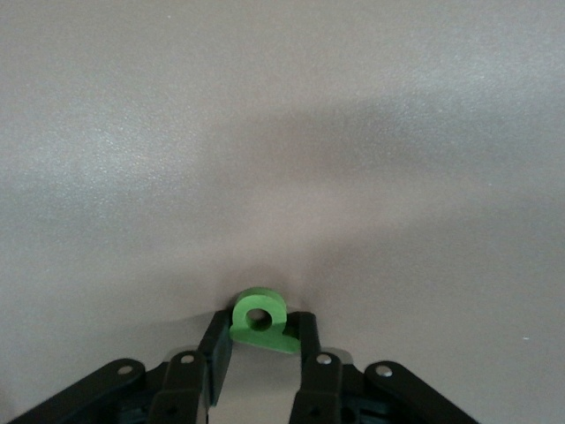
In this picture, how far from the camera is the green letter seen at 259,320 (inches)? Roughly 6.1 in.
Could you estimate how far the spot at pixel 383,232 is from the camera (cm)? Roughly 15.0 cm.
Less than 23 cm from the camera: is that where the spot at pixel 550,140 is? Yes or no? Yes.
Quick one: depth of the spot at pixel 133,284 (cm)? Roughly 15.3 cm.
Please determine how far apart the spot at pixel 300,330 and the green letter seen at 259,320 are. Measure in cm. Roughly 2.2 cm.
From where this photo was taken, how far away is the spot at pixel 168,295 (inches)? Roughly 6.1 in.
